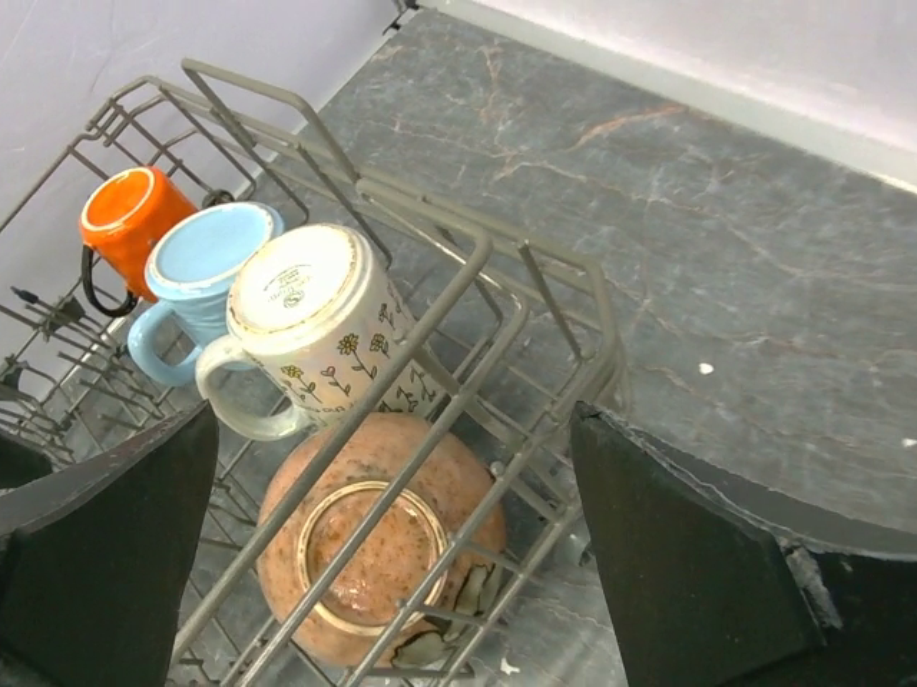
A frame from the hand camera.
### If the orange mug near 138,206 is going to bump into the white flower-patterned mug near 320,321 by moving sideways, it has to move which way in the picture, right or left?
right

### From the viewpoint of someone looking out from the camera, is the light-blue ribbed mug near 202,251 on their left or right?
left

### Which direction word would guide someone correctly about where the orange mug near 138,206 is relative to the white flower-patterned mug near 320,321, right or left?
left

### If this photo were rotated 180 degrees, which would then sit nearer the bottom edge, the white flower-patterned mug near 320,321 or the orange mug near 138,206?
the orange mug

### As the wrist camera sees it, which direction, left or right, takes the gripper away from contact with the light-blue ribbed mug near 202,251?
right

